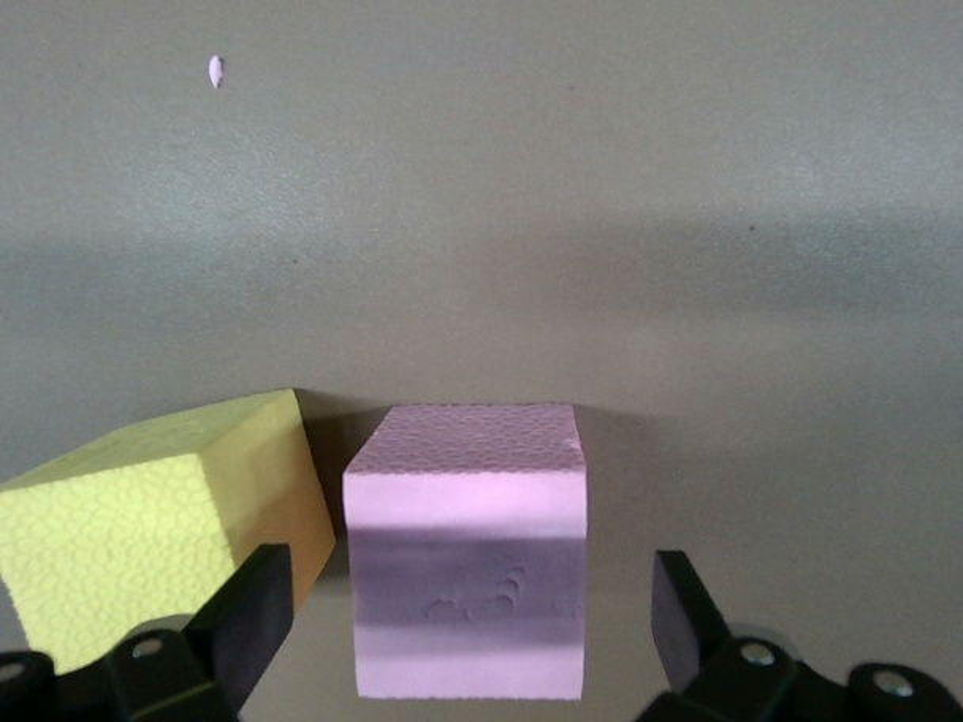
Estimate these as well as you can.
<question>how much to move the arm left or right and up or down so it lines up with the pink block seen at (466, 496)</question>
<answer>left 0.0 inches, then up 1.1 inches</answer>
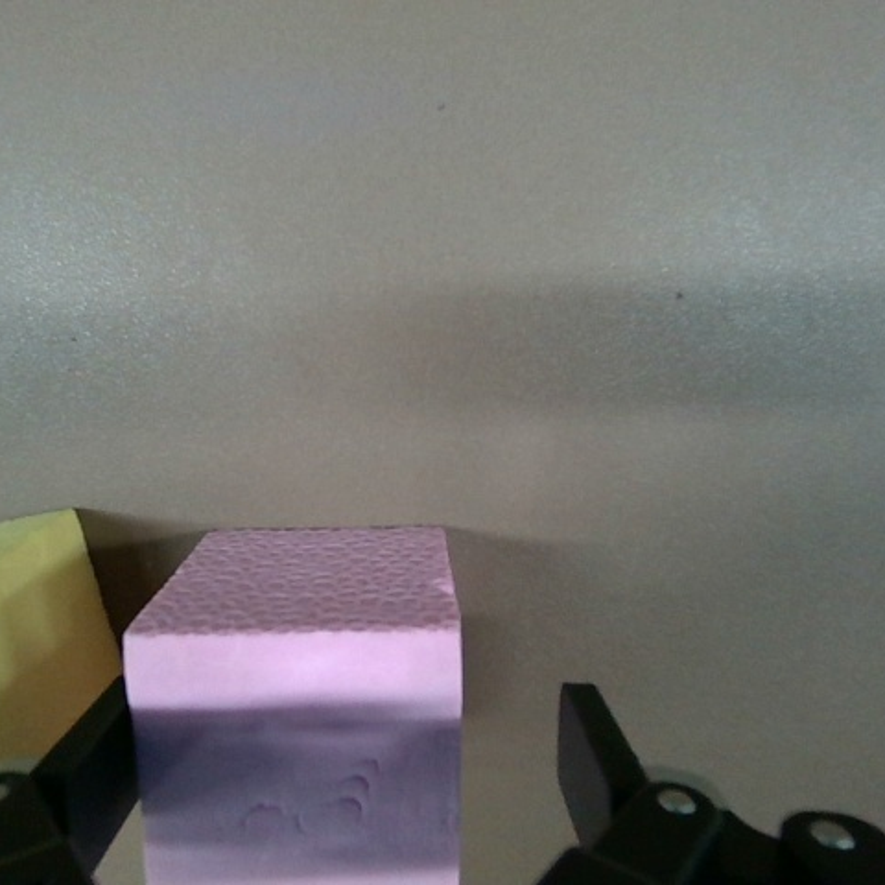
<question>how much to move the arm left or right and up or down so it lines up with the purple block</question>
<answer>left 0.3 inches, then up 1.2 inches</answer>
